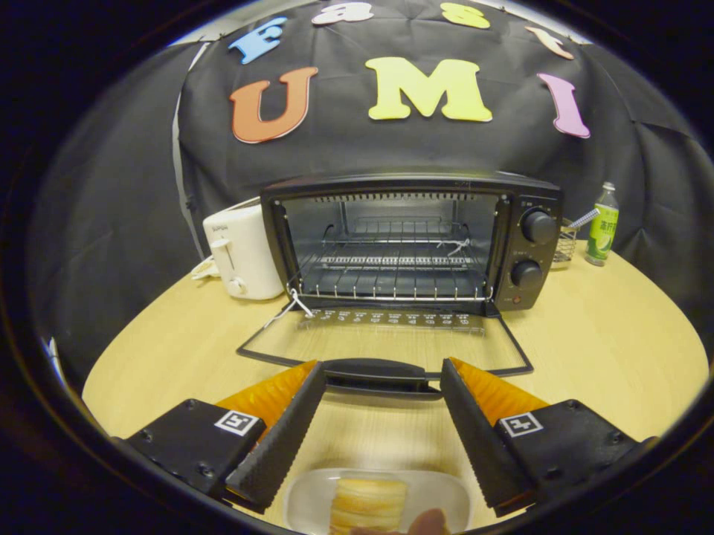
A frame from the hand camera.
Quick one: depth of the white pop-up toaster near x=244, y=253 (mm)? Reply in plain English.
Looking through the camera, the white pop-up toaster near x=244, y=253 is about 315 mm away.

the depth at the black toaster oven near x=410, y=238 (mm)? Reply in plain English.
Measured from the camera, the black toaster oven near x=410, y=238 is 435 mm away.

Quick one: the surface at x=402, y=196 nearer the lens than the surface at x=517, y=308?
Yes.

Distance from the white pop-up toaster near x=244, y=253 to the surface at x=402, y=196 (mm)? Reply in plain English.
Straight-line distance, the surface at x=402, y=196 to the white pop-up toaster near x=244, y=253: 234 mm.

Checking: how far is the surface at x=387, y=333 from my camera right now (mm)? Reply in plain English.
The distance between the lens and the surface at x=387, y=333 is 273 mm.

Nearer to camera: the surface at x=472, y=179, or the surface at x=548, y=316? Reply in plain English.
Comparing how far the surface at x=472, y=179 and the surface at x=548, y=316 are from the camera, the nearer is the surface at x=472, y=179.

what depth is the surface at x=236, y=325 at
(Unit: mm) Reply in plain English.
The surface at x=236, y=325 sits 314 mm from the camera.

